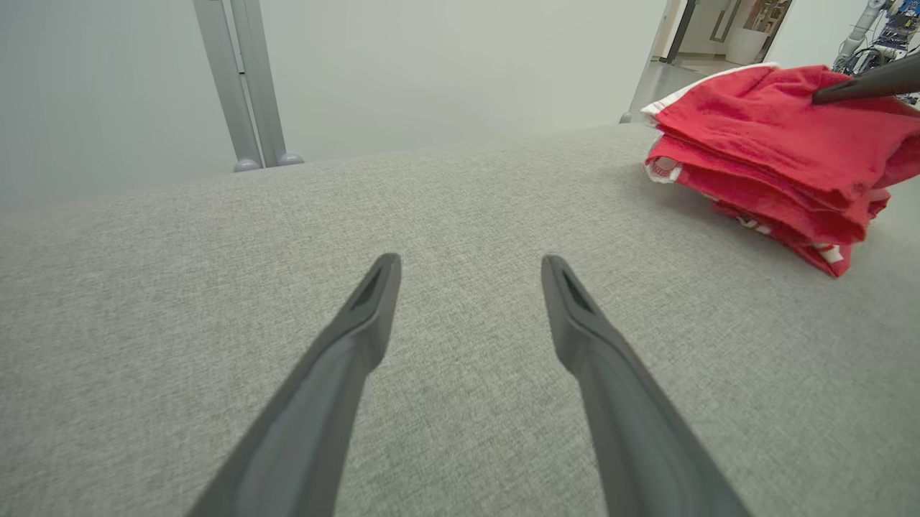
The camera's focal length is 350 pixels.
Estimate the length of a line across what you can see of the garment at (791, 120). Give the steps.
True size ≈ 14.3 cm
Edge pixels: (738, 221), (821, 65)
Apparent size = √((821 − 738)² + (221 − 65)²) = 177 px
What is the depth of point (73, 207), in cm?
22.8
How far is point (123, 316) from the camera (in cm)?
15.3
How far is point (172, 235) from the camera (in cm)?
20.2
